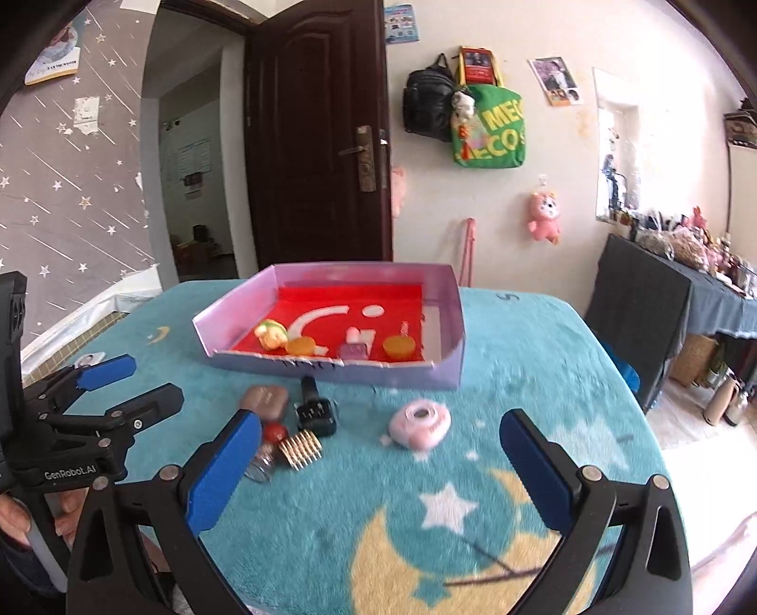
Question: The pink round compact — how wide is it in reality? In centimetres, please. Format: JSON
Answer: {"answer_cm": 4.7}

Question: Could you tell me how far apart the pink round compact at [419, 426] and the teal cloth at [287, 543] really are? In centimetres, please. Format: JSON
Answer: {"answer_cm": 13.7}

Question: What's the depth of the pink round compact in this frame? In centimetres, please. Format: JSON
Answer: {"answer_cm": 22.2}

